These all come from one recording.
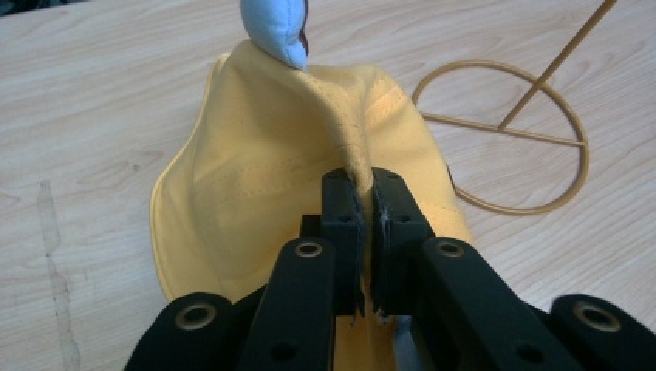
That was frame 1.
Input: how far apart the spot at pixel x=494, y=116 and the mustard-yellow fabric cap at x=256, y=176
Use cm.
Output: 24.4 centimetres.
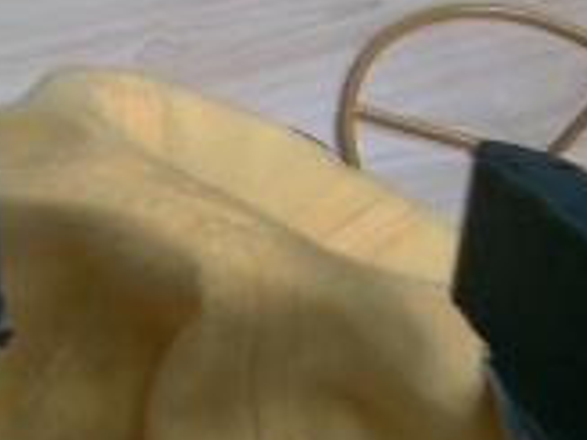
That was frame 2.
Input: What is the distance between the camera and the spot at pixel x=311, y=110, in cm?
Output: 30.1 centimetres.
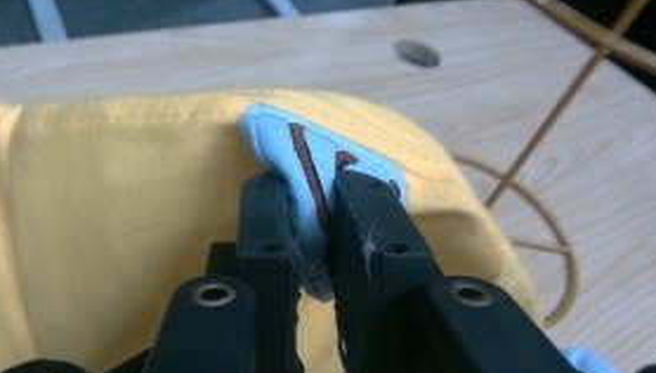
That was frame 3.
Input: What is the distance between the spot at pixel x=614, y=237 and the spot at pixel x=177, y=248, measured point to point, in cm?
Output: 38.0 centimetres.
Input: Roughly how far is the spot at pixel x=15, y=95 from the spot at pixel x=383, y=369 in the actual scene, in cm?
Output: 35.8 centimetres.
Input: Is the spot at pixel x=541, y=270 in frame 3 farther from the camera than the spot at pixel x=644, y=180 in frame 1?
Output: Yep.
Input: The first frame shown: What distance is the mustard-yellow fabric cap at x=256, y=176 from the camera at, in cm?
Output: 15.0 centimetres.
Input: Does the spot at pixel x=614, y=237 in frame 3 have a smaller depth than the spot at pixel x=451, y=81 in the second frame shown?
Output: Nope.
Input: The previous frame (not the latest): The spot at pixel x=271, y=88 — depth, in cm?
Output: 30.1 centimetres.
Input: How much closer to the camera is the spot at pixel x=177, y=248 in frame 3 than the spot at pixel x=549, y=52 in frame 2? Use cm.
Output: 21.1 centimetres.
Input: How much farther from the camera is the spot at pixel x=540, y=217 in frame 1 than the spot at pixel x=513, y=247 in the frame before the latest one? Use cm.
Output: 16.8 centimetres.
